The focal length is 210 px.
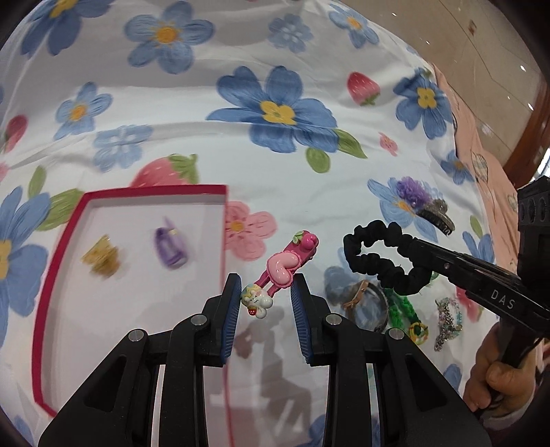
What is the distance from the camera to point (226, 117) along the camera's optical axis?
355mm

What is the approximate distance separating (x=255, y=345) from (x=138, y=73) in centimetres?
47.9

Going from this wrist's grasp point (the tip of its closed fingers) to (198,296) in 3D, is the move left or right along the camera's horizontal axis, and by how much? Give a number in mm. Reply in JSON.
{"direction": "left", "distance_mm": 62}

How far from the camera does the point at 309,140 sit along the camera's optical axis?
37.3 cm

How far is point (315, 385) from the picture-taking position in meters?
0.144

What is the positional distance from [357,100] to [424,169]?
277 millimetres

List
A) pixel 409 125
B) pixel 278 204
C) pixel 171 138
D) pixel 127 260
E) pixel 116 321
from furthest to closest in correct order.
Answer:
pixel 409 125
pixel 171 138
pixel 278 204
pixel 127 260
pixel 116 321

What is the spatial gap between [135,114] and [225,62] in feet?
0.681

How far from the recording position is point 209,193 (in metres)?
0.245

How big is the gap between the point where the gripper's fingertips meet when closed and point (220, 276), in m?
0.081

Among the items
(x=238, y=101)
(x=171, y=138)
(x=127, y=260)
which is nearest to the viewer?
(x=127, y=260)

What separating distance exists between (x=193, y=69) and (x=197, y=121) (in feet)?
0.449

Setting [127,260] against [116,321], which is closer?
[116,321]

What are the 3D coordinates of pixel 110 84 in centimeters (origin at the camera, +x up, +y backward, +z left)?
(28.3, -26.4, 30.8)

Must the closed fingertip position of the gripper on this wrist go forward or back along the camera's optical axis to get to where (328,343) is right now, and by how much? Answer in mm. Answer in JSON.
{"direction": "back", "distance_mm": 61}

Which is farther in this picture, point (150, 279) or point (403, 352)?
point (150, 279)

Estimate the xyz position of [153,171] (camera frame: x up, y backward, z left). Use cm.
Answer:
(7.9, -27.0, 16.3)

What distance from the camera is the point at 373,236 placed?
169 mm

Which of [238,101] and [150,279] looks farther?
[238,101]

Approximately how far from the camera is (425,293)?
22.3 cm

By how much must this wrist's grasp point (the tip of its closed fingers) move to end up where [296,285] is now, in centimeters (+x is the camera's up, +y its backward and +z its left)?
(0.4, 2.3, -1.7)

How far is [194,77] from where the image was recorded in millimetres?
330

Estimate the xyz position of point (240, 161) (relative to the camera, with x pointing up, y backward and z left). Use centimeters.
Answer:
(9.5, -30.1, 3.6)

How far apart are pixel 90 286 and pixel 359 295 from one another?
0.291 meters

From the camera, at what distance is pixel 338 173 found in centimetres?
33.7

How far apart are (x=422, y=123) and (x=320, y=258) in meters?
0.620

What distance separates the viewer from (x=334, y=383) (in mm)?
49
